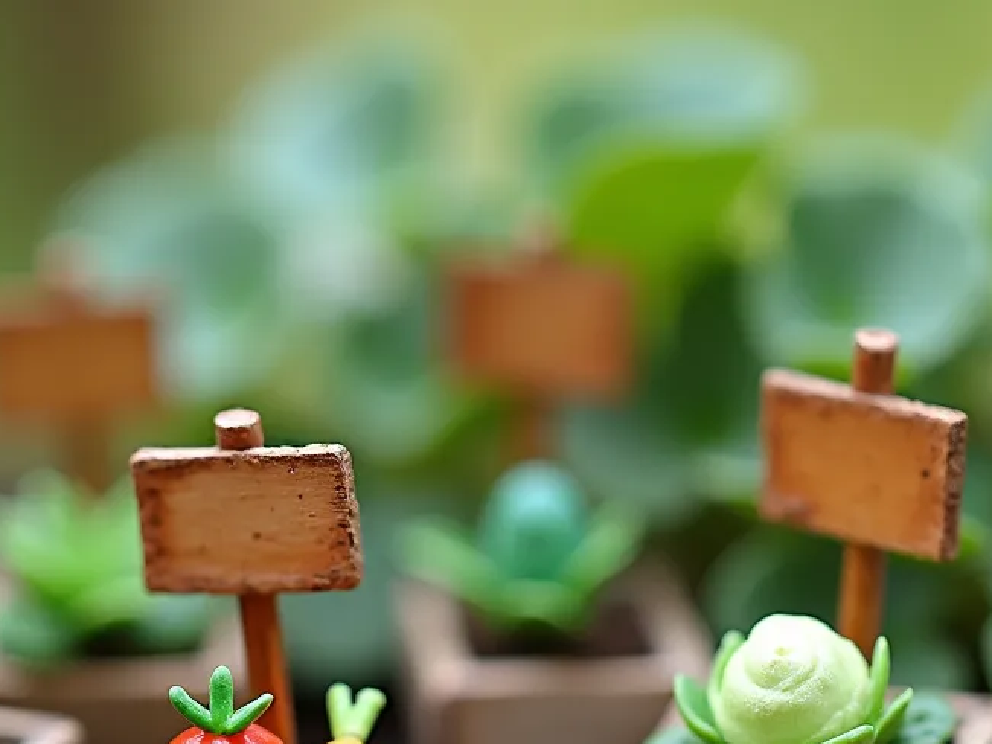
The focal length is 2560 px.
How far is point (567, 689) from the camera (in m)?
0.263
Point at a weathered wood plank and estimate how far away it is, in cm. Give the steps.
Pixel: (249, 519)
Endpoints: (139, 514), (360, 525)
Apparent size = sqrt((360 - 139)^2 + (525 - 514)^2) = 221 px
Physical size ≈ 2.0 cm
Depth = focal length * physical size / apparent size = 2560 * 2.0 / 221 = 23.2 cm
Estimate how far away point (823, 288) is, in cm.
28.6
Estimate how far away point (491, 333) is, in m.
0.291
